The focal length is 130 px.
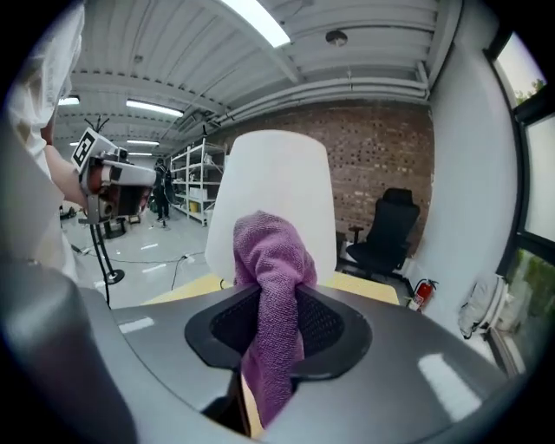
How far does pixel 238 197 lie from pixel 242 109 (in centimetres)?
285.5

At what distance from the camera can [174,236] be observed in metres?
2.13

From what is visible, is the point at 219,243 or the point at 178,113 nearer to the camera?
the point at 219,243

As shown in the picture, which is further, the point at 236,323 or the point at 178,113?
the point at 178,113

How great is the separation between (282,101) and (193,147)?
269.2 centimetres

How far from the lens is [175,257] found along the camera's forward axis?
5.011 feet

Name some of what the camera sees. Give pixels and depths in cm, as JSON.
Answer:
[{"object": "white shade", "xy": [276, 195], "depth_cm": 12.7}, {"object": "purple cloth", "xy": [270, 298], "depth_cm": 8.4}]

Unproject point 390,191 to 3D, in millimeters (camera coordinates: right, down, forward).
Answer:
(1264, -306, 1199)

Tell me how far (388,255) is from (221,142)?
4.08m

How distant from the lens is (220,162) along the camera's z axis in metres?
3.07

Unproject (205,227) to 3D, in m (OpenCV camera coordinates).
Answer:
(-1.702, 0.217, 2.785)

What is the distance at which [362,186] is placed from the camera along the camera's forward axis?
1.59 metres

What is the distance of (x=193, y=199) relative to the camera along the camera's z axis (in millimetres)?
2912

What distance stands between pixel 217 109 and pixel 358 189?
10.847 ft

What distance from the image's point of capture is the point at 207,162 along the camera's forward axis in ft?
8.95

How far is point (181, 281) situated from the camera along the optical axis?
1140 mm

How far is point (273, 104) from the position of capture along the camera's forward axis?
182.4cm

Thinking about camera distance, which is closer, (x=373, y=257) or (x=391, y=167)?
(x=373, y=257)
